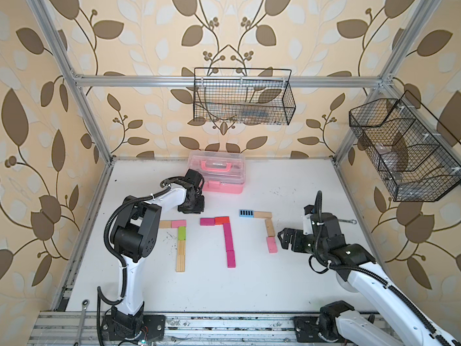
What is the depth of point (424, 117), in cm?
77.1
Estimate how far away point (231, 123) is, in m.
1.115
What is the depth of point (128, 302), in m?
0.627
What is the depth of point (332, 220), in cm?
61.2
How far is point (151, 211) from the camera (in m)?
0.556
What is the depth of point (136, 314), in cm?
65.3
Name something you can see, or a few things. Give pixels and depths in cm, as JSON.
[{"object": "magenta block", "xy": [231, 261], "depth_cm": 89.0}, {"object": "magenta block", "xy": [228, 232], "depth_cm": 97.1}, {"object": "red block", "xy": [218, 220], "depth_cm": 99.1}, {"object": "wooden dotted block", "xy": [270, 227], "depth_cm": 98.1}, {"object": "magenta block", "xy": [229, 244], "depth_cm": 92.9}, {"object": "wooden block horizontal", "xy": [267, 214], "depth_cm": 101.5}]
